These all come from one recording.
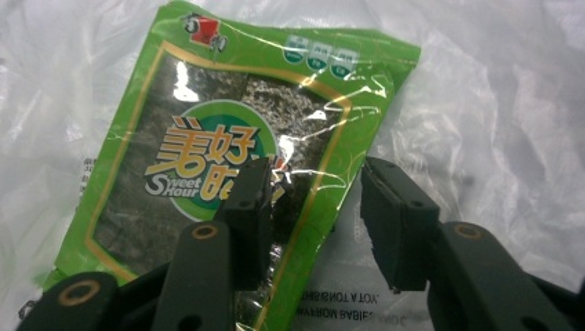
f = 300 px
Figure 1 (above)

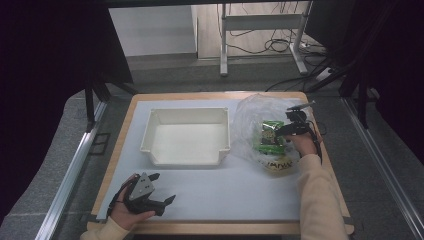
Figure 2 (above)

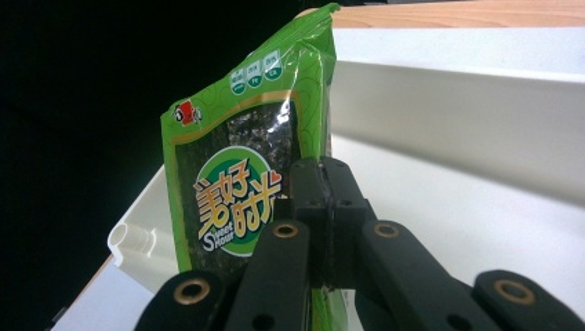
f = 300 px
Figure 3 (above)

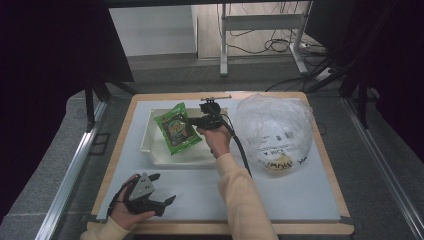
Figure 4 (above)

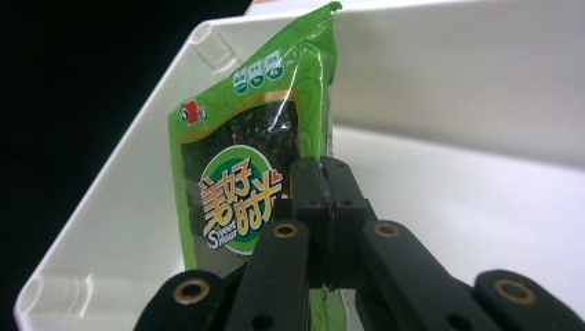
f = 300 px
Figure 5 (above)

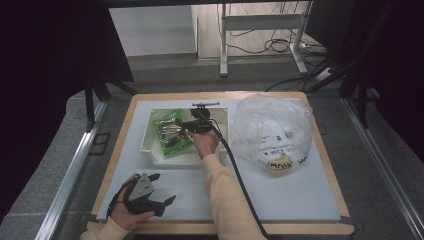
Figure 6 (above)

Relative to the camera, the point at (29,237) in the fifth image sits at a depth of 85 cm.
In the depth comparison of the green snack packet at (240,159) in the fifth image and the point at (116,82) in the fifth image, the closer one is the green snack packet at (240,159) in the fifth image.
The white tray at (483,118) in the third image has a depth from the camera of 16 cm.
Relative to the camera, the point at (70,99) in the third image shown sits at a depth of 84 cm.
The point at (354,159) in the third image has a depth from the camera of 25 cm.
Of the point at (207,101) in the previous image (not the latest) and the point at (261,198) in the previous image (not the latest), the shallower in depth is the point at (261,198) in the previous image (not the latest).
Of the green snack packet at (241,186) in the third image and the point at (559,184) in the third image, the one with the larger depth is the point at (559,184) in the third image.
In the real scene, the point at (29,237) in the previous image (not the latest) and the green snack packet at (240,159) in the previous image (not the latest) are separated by 104 cm, point to point.
